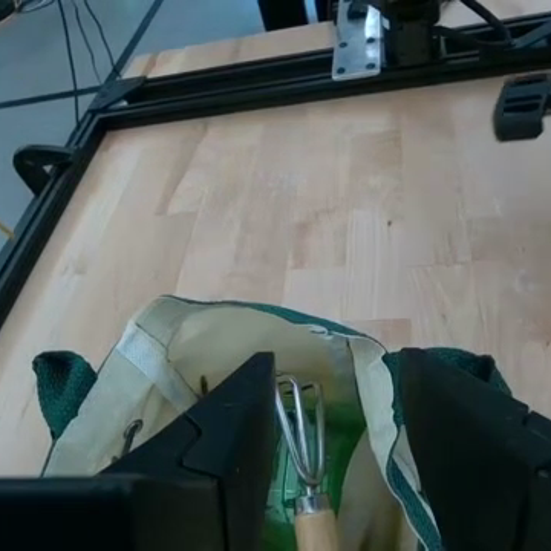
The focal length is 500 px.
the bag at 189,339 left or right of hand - Left
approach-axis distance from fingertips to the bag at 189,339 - 10.6 centimeters
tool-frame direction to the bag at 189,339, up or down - Down
